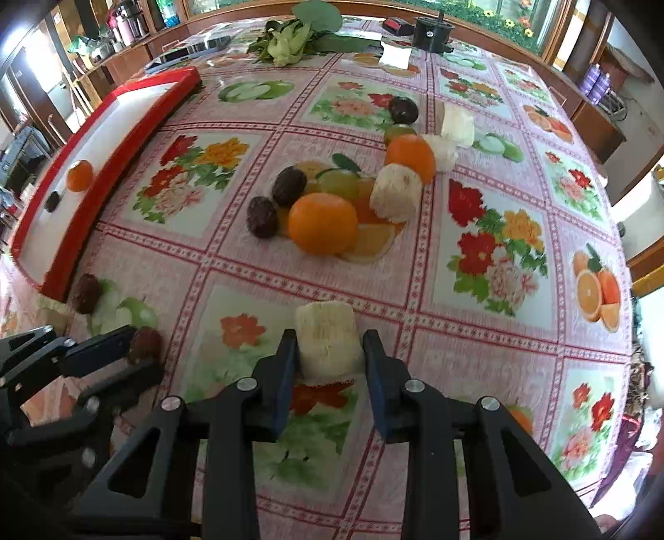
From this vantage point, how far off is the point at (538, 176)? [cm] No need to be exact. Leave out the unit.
17
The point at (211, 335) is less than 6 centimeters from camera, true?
nope
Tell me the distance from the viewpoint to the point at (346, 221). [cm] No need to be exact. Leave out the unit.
12
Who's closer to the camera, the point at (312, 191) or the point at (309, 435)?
point at (309, 435)
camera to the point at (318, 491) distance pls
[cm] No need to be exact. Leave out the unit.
10
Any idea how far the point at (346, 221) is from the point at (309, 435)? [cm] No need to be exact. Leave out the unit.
11
